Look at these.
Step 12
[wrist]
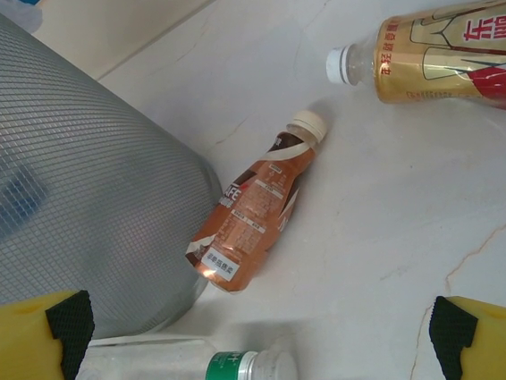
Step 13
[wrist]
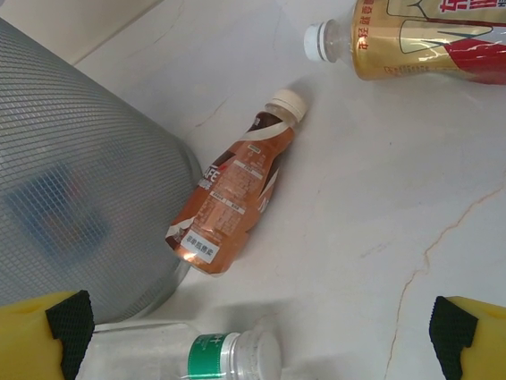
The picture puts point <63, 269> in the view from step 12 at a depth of 22.0 centimeters.
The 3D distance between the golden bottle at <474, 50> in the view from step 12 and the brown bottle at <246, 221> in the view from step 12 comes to 18.9 centimeters.
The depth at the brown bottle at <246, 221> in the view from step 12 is 27.2 centimeters.
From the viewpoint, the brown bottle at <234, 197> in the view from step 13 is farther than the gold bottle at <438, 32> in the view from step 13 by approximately 5.9 centimeters.
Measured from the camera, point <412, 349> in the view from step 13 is 22.5 centimeters away.
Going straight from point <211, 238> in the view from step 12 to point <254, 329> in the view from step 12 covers 8.9 centimeters.
